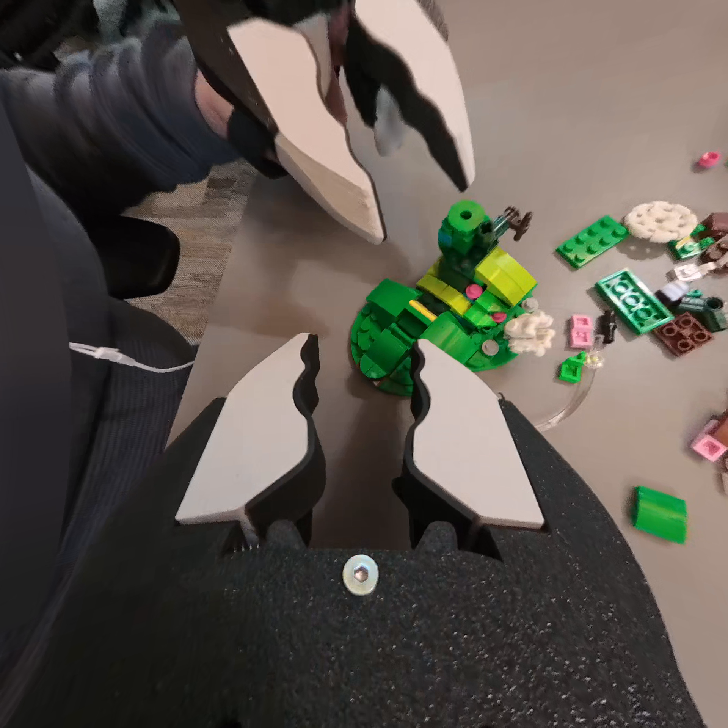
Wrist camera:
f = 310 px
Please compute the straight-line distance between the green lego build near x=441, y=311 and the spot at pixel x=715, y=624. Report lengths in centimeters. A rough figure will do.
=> Going straight from the green lego build near x=441, y=311 to the spot at pixel x=715, y=624 covers 16 cm.
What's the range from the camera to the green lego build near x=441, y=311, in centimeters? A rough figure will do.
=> Looking through the camera, the green lego build near x=441, y=311 is about 16 cm away.
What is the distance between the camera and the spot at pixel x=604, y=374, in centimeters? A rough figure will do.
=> Along the camera's viewing axis, the spot at pixel x=604, y=374 is 15 cm out.
